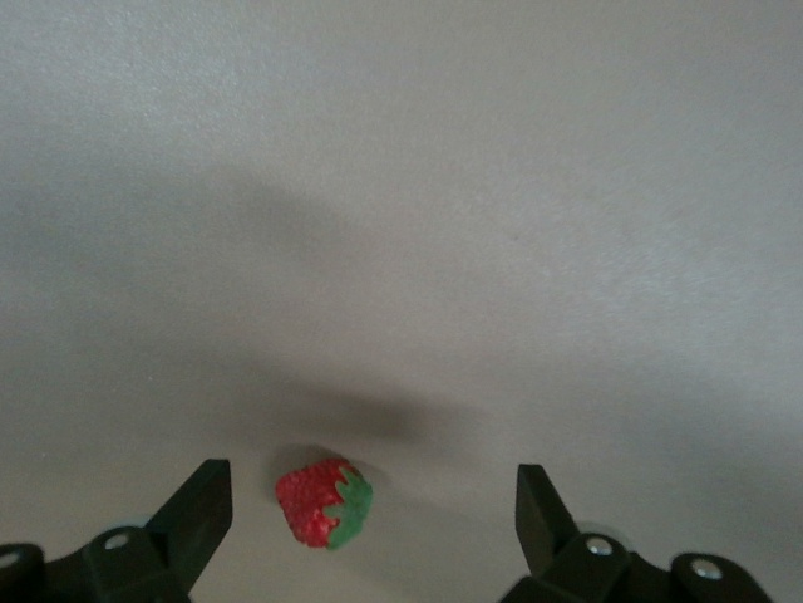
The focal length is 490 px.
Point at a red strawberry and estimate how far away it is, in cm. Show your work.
Pixel: (324, 496)
Edges: (287, 521), (369, 486)
Size in the image = sqrt((369 - 287)^2 + (521 - 486)^2) = 89 px
Actual size ≈ 3.2 cm
Distance from the camera = focal length * actual size / size in the image = 490 * 3.2 / 89 = 17.6 cm
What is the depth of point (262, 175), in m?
0.176
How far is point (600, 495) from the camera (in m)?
0.198
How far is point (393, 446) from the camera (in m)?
0.193
